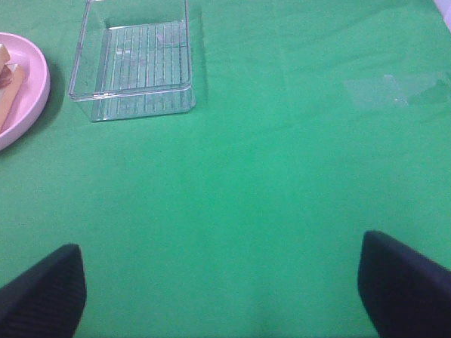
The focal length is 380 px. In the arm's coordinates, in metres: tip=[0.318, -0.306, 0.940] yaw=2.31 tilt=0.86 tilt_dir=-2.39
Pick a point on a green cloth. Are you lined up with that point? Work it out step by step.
Green cloth: pixel (218, 217)
Going straight down, the gripper lands at: (211, 329)
Offset right in the image ≈ 0.007 m
Offset up in the image ≈ 0.098 m
Image right, in the arm's axes = (cos(yaw), sin(yaw)) = (cos(2.31), sin(2.31)) = (-0.674, 0.739)
Image up, in the arm's axes = (-sin(yaw), cos(yaw)) = (-0.739, -0.674)
Move = offset right * image right + offset up * image up = 0.007 * (-0.674, 0.739) + 0.098 * (-0.739, -0.674) = (-0.077, -0.061) m
New position = tip + move = (0.318, -0.306) + (-0.077, -0.061) = (0.241, -0.367) m
Distance to move = sqrt((-0.077)^2 + (-0.061)^2) = 0.098 m
Lined up (within 0.02 m)? 0.098 >= 0.02, so no
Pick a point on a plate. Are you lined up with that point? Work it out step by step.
Plate: pixel (30, 100)
Going straight down, the gripper lands at: (211, 329)
Offset right in the image ≈ -0.218 m
Offset up in the image ≈ 0.258 m
Image right, in the arm's axes = (cos(yaw), sin(yaw)) = (cos(2.31), sin(2.31)) = (-0.674, 0.739)
Image up, in the arm's axes = (-sin(yaw), cos(yaw)) = (-0.739, -0.674)
Move = offset right * image right + offset up * image up = -0.218 * (-0.674, 0.739) + 0.258 * (-0.739, -0.674) = (-0.044, -0.335) m
New position = tip + move = (0.318, -0.306) + (-0.044, -0.335) = (0.274, -0.641) m
Distance to move = sqrt((-0.044)^2 + (-0.335)^2) = 0.338 m
Lined up (within 0.02 m)? 0.338 >= 0.02, so no
